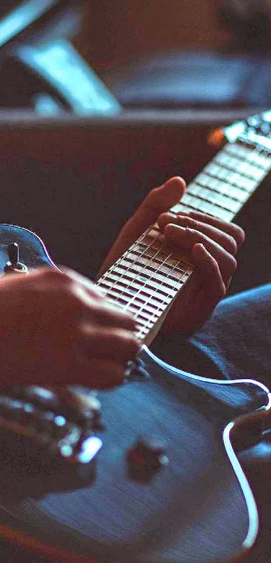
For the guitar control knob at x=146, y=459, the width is 2.9 cm.
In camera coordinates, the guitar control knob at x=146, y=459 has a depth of 57.8 cm.
